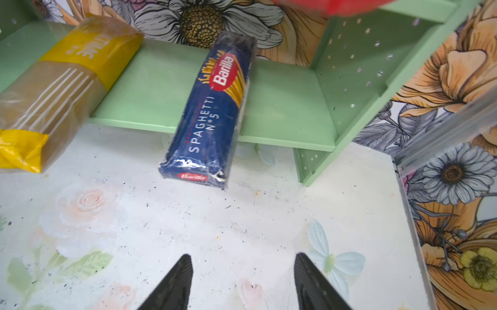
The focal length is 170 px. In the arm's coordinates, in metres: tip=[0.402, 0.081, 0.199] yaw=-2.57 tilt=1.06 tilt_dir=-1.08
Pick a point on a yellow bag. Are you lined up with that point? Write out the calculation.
Yellow bag: pixel (49, 101)
Going straight down, the gripper lands at: (223, 279)
Error right in the image ≈ -0.181 m
Error up in the image ≈ 0.129 m
Image right, in the arm's axes = (cos(yaw), sin(yaw)) = (cos(-2.57), sin(-2.57)) = (-0.841, -0.541)
Image up, in the arm's axes = (-sin(yaw), cos(yaw)) = (0.541, -0.841)
Move = error right · image right + error up · image up = -0.181 · (-0.841, -0.541) + 0.129 · (0.541, -0.841) = (0.222, -0.011) m
Goal = tip + move = (0.402, 0.081) + (0.222, -0.011) = (0.624, 0.070) m
Distance to move = √(0.222² + (-0.011)²) = 0.222 m
Lined up (within 0.02 m)? 0.222 ≥ 0.02, so no
